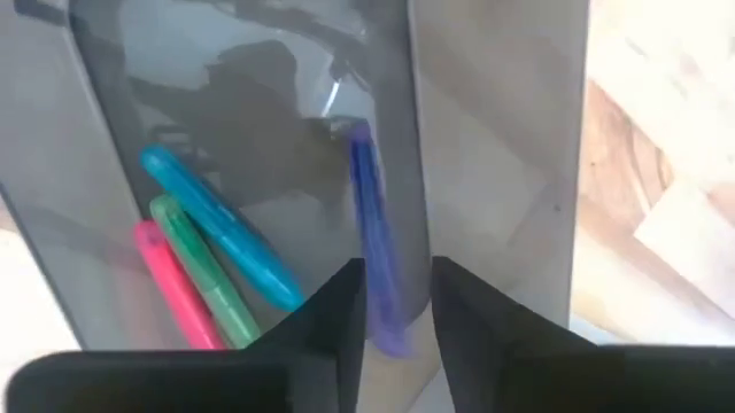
<question>How much do the fingers need to go left or right to get in line with the pink marker at (172, 281)? A rough figure will do. Use a full sentence.</question>
<answer>Taken left-right from the claw, the pink marker at (172, 281) is located 90 mm to the left.</answer>
<question>sideways move needed to align with the green marker at (213, 275)? A rough figure will do. Use a full sentence.</question>
<answer>For the fingers to line up with the green marker at (213, 275), the hand should shift 74 mm to the left.</answer>
<question>Distance from the jaw tips to the green marker at (213, 275) along the approach axis? A rough figure will do. Use a full sentence.</question>
<answer>The along-axis distance from the fingertips to the green marker at (213, 275) works out to 39 mm.</answer>
<question>how far is the blue marker at (218, 224) away from the gripper tips
A rough figure will do. Use a full sentence.</question>
<answer>The straight-line distance between the gripper tips and the blue marker at (218, 224) is 82 mm.</answer>
<question>Determine if the end effector, advanced 30 mm along its pointing direction, would still be short of the purple marker at (373, 218).</question>
<answer>Yes</answer>
